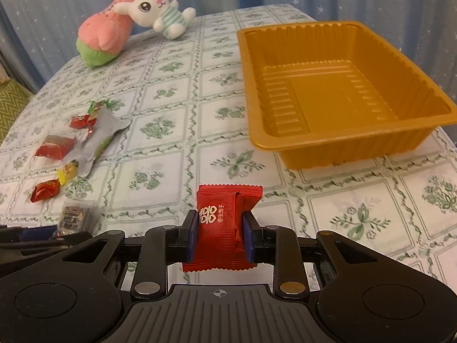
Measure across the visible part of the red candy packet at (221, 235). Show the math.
Actual span ≈ 4.8 cm
Opposite edges: (219, 269), (226, 184)
Span in pixels = √((226 - 219)² + (269 - 184)²) = 85 px
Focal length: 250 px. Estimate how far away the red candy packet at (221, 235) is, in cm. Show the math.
Distance from the camera = focal length × actual span / span in pixels = 250 × 4.8 / 85 = 14.1 cm
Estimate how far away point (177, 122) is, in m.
0.317
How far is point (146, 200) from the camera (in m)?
0.240
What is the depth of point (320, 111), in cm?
28.0
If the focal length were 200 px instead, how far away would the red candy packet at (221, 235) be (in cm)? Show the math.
Distance from the camera = focal length × actual span / span in pixels = 200 × 4.8 / 85 = 11.3 cm
